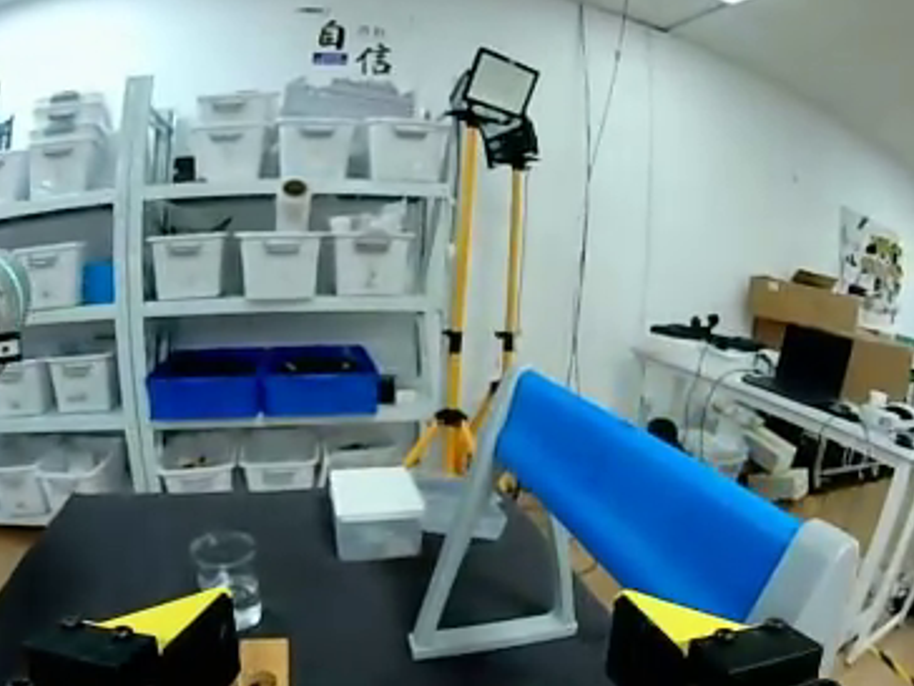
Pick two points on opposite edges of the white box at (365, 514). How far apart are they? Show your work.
True size ≈ 10.8 cm
Endpoints: (333, 516), (426, 511)
Apparent size = √((426 − 333)² + (516 − 511)²) = 93 px
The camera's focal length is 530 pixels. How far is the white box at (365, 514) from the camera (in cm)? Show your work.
Distance from the camera = focal length × true size / apparent size = 530 × 10.8 / 93 = 61.5 cm
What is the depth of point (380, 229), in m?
1.705
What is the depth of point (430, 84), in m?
2.146
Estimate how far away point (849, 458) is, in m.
2.525
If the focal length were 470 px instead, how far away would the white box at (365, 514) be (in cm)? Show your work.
Distance from the camera = focal length × true size / apparent size = 470 × 10.8 / 93 = 54.6 cm
